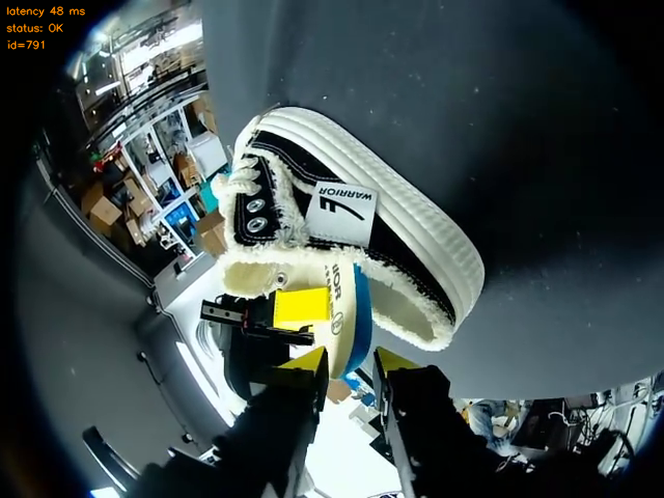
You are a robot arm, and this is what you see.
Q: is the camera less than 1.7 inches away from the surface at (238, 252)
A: No.
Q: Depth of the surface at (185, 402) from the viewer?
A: Close to 74.0 inches.
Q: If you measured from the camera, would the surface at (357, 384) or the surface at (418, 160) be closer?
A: It looks like the surface at (418, 160) is nearer.
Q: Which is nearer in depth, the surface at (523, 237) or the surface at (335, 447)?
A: The surface at (523, 237).
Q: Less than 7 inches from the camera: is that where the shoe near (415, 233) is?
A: Yes.
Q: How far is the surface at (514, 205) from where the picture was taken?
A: Somewhere near 3.1 inches.
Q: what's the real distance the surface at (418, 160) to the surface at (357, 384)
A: Straight line: 70.6 inches.
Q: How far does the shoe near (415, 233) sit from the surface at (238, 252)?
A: About 3.4 inches, straight-line.
